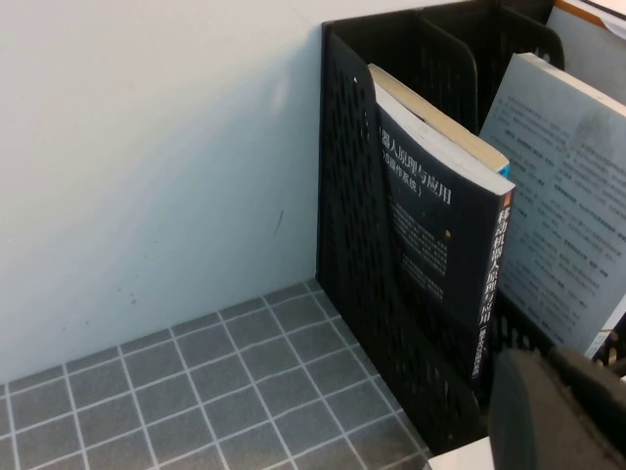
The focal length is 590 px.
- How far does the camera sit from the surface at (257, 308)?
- approx. 618 millimetres
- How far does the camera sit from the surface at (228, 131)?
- approx. 493 millimetres
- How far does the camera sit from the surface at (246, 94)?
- approx. 481 millimetres
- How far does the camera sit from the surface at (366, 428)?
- approx. 506 millimetres
